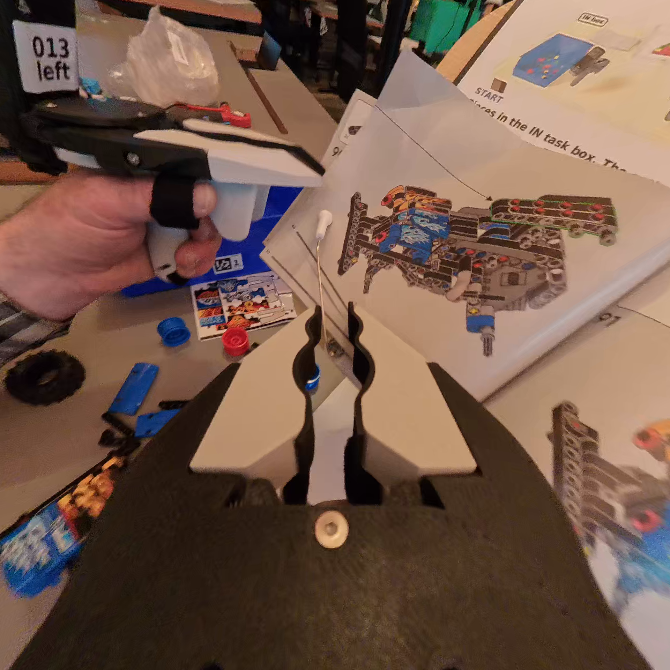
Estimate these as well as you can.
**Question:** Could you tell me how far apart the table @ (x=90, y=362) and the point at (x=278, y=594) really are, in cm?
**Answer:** It's about 38.2 centimeters.

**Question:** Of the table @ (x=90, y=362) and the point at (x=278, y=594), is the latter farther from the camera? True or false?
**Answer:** False.

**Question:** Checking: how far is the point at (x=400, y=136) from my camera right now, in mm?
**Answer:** The camera is 164 millimeters from the point at (x=400, y=136).

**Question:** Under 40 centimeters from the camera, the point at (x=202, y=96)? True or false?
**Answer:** False.

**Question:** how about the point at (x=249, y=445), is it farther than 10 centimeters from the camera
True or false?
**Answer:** False.

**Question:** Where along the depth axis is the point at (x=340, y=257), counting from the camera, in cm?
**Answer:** About 17.7 centimeters from the camera.

